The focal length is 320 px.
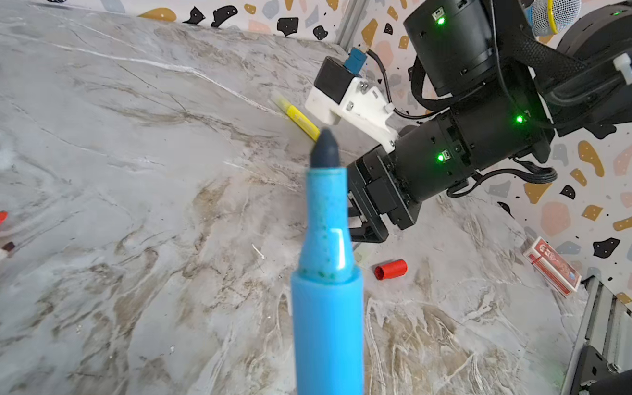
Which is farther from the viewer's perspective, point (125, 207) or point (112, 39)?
point (112, 39)

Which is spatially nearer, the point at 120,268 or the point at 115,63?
the point at 120,268

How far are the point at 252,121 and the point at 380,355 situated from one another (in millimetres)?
320

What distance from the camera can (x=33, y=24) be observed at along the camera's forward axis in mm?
408

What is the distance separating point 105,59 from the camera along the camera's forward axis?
1.367 feet

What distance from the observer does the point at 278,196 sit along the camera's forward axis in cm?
37.6

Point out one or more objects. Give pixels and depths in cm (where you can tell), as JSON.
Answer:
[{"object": "red pen cap", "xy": [390, 269], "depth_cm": 35.2}, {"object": "blue pen", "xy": [328, 332]}, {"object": "yellow pen", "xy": [302, 120], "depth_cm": 48.5}]

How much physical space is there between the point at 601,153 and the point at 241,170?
0.593 m

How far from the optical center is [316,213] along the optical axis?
58 mm

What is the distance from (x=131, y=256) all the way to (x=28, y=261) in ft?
0.198

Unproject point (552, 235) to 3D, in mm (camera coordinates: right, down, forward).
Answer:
(467, 71, 602)

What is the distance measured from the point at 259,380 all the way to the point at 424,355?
16.8 centimetres

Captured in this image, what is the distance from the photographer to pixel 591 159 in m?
0.542

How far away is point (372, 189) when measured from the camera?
26.1 cm

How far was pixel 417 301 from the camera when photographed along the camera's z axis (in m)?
0.353

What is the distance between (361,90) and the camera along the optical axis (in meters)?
0.285

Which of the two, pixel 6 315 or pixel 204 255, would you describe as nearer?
pixel 6 315

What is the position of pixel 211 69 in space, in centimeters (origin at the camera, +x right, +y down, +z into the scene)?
(-14.7, -16.8, 49.9)
